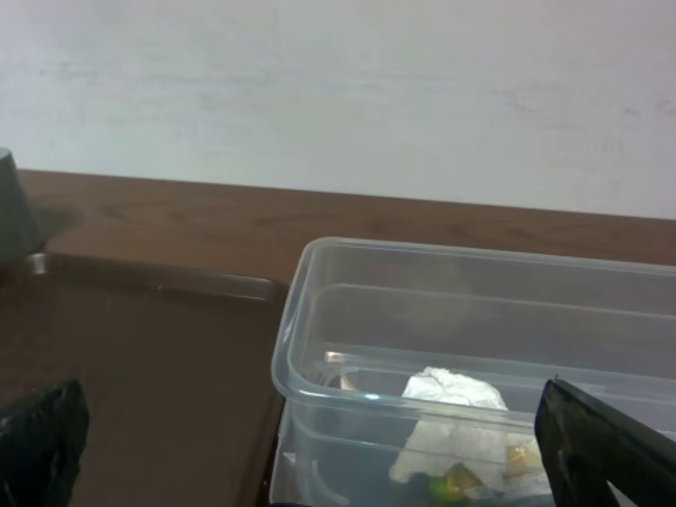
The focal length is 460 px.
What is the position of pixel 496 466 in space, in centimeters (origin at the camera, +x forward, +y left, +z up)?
(22.8, -7.7, -10.4)

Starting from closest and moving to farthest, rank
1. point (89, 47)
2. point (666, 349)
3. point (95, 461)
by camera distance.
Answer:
point (95, 461), point (666, 349), point (89, 47)

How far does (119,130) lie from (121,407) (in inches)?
17.13

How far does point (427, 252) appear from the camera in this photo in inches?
11.38

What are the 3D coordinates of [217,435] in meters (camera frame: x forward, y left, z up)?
(0.271, 0.073, -0.110)

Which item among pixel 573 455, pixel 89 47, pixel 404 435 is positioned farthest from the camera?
pixel 89 47

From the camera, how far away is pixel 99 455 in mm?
254

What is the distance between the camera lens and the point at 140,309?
0.37 meters

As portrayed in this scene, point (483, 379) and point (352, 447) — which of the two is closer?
point (352, 447)

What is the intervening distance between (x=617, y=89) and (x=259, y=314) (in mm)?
462

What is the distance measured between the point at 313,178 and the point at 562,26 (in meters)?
0.32

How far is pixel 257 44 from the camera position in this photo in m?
0.53

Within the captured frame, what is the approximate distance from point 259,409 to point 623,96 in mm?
513

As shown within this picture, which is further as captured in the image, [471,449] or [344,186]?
[344,186]

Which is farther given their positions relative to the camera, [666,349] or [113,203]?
[113,203]

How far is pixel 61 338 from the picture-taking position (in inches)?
13.21

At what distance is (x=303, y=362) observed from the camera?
21.3cm

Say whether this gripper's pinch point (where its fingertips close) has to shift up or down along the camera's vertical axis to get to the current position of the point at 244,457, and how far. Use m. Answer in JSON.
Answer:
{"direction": "down", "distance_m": 0.083}

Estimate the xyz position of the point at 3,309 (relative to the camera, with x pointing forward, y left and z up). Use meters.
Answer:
(0.361, 0.280, -0.047)

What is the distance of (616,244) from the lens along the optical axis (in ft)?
1.73

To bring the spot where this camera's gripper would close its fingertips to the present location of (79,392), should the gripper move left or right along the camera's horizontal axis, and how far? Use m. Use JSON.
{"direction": "left", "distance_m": 0.046}

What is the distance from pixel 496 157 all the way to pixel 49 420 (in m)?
0.57

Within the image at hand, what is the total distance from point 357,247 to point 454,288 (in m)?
0.07

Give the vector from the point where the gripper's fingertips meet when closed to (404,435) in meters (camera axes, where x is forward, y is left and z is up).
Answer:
(0.113, -0.037, -0.048)

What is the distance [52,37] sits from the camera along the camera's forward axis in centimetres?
54.1

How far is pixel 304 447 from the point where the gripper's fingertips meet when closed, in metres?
0.13

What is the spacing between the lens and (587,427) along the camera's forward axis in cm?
8.2
